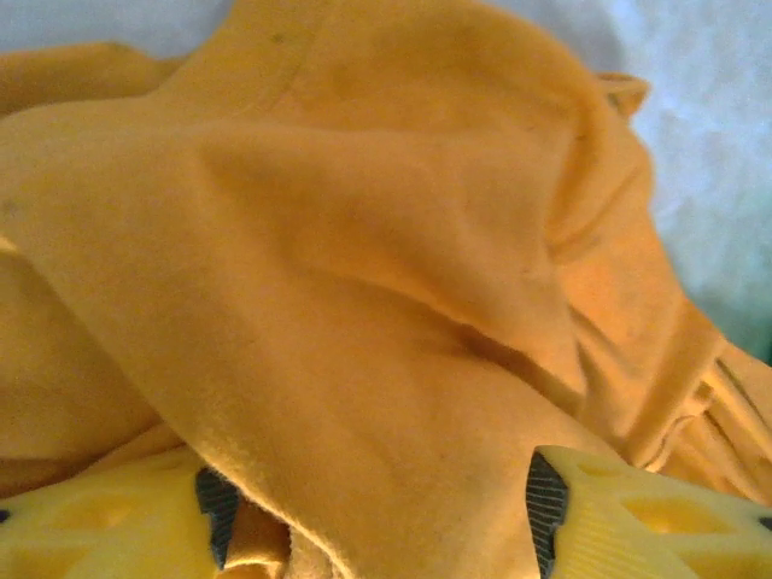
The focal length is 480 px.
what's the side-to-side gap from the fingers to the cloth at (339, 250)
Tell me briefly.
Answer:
1.0 cm left, roughly.
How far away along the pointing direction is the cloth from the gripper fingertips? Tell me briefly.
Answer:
3.3 cm in the pointing direction.
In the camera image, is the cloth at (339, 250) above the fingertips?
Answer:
Yes.
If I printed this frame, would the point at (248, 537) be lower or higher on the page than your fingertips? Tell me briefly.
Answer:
The point at (248, 537) is lower in the frame.
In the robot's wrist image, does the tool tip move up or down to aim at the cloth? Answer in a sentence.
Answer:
Go up.
